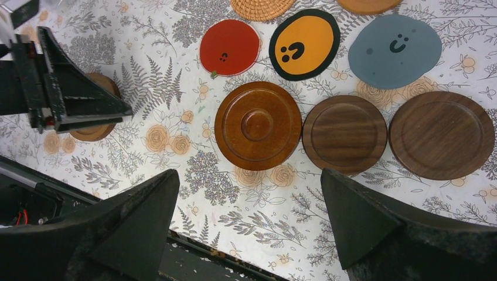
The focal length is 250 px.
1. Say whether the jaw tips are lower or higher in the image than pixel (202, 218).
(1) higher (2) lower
(1)
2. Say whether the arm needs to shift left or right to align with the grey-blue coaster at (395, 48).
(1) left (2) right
(2)
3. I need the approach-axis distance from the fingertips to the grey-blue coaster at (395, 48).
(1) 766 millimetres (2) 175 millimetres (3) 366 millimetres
(2)
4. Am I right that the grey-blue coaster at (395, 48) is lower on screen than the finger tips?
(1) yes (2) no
(2)
